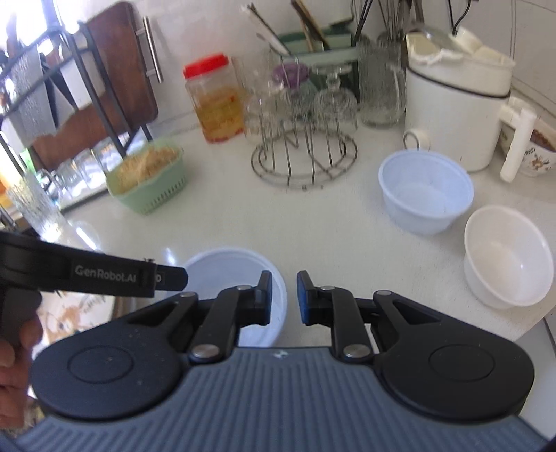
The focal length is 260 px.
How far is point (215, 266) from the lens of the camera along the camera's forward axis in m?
0.206

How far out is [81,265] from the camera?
8.2 cm

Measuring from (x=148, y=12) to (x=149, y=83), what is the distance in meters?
0.164

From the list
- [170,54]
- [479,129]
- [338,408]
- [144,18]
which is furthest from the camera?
[170,54]

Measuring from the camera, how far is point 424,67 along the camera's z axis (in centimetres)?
25.5

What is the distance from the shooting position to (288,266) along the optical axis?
0.267 metres

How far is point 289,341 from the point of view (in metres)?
0.210

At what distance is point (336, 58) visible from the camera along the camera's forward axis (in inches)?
15.67

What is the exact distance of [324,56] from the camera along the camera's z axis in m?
0.393

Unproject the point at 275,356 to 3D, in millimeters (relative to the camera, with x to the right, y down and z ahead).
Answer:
(-2, 34, 53)

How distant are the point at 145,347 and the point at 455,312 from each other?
251 millimetres

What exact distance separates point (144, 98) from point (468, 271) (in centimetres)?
58.2

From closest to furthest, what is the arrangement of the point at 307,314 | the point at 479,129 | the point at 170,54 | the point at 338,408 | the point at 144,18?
the point at 338,408 < the point at 307,314 < the point at 479,129 < the point at 144,18 < the point at 170,54

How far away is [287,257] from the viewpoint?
276mm

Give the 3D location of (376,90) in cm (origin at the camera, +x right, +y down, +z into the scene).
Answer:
(16.2, -20.8, 37.9)

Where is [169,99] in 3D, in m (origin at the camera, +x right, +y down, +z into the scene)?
(-0.252, -0.256, 0.501)

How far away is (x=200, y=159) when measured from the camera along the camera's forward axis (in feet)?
1.514

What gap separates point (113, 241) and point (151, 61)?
355mm

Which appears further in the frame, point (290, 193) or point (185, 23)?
point (185, 23)

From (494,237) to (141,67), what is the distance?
2.073ft

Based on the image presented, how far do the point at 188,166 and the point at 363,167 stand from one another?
30.8cm

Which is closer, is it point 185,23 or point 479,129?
point 479,129

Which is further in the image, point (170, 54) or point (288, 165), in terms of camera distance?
point (170, 54)
